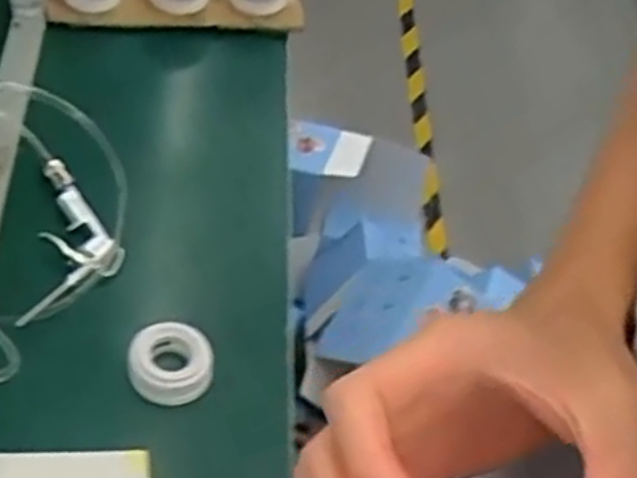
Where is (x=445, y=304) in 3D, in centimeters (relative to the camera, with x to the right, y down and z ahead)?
(11.2, 6.6, 90.9)

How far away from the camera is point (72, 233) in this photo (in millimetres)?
871

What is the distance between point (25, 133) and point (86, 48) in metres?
0.185

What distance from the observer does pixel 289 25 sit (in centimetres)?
114.4

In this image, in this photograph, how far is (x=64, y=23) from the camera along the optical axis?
1.109 m

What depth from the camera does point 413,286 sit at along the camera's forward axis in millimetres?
926

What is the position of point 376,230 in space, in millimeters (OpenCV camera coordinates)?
(60, -8, 1170)

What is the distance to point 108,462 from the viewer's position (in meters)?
0.744

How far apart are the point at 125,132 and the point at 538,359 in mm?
927

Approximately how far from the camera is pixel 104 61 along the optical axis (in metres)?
1.112

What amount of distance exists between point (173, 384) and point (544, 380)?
1.724 feet

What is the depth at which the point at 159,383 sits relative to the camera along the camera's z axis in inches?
30.86

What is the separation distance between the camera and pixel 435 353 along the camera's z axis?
1.002 feet

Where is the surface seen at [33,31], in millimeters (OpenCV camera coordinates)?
(-360, -261, 1091)

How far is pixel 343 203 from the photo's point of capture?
3.734 feet
